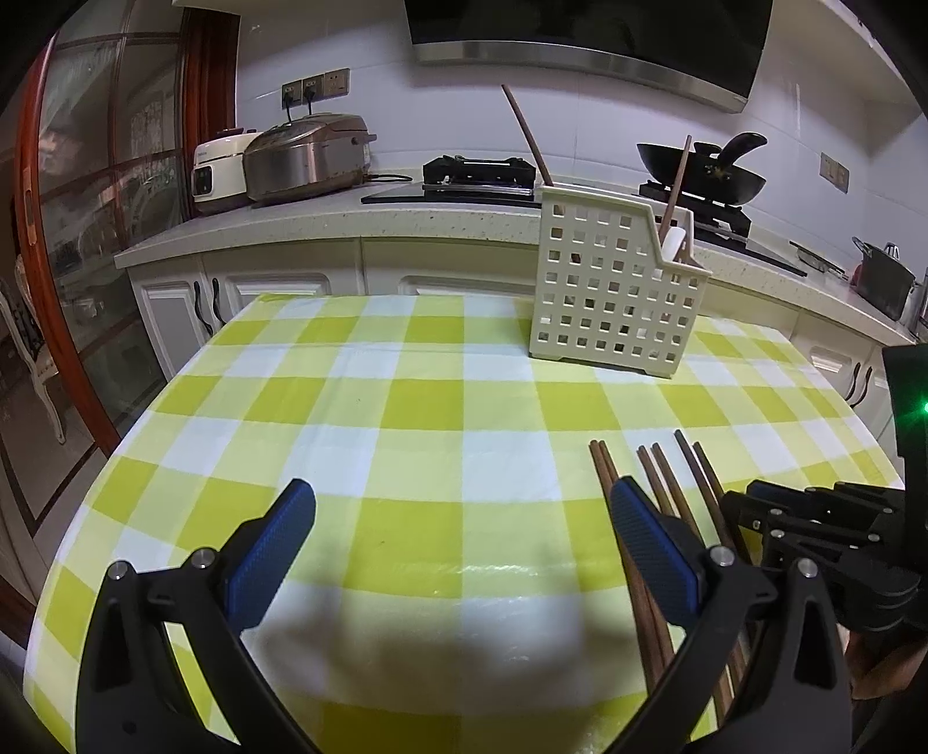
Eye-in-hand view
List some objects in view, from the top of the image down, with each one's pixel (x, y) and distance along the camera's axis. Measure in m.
- silver rice cooker: [314, 155], 0.620 m
- black cooking pot: [710, 173], 0.451 m
- white rice cooker: [218, 180], 0.679 m
- black gas stove: [510, 181], 0.591 m
- black gas stove: [727, 227], 0.543 m
- white plastic basket: [606, 293], 0.261 m
- brown wooden chopstick: [665, 643], 0.114 m
- brown wooden chopstick: [650, 652], 0.113 m

